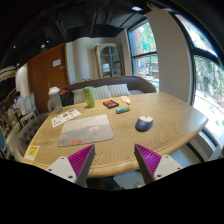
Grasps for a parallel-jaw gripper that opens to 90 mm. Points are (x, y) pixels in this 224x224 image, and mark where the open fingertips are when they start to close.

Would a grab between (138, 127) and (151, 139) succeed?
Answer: No

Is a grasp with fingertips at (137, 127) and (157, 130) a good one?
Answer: No

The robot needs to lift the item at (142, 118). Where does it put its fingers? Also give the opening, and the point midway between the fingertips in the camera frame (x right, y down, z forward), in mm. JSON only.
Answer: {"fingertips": [[134, 123], [154, 125]], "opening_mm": 90, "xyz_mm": [146, 58, 373]}

